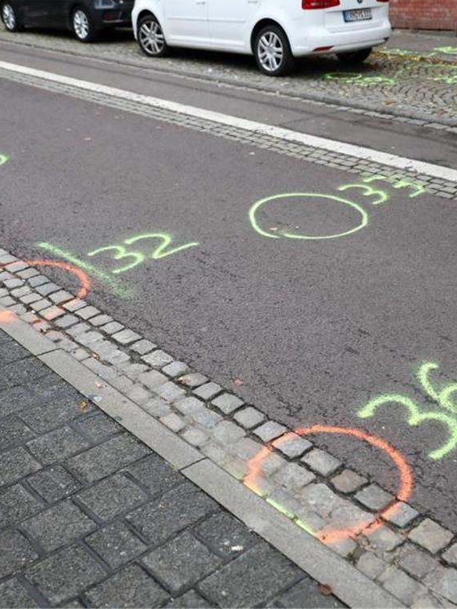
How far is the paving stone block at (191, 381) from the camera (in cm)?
402.3
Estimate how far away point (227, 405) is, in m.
3.816
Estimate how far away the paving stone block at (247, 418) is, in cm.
370.1
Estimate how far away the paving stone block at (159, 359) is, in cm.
423.4
